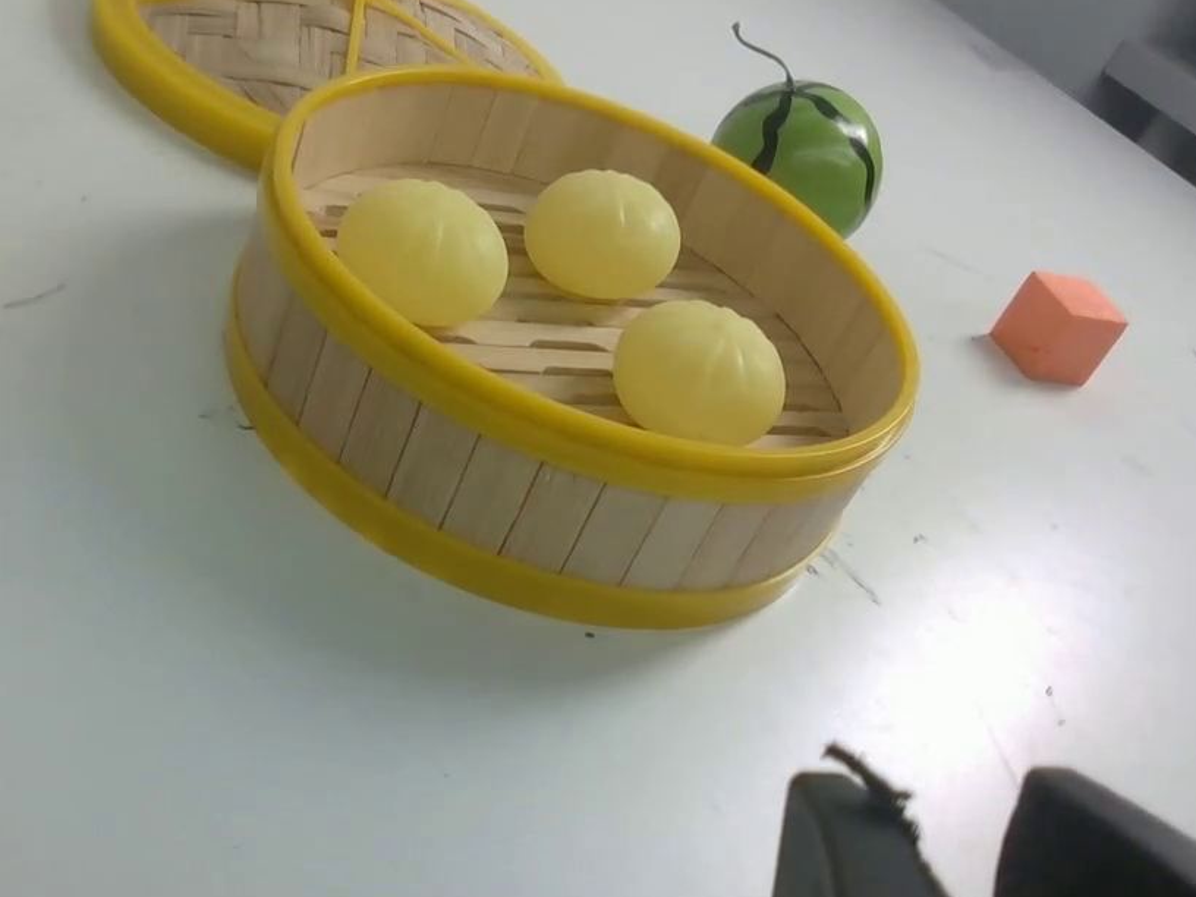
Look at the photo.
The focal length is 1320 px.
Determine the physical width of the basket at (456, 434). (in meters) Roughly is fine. 0.19
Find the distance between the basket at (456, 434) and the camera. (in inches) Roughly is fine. 14
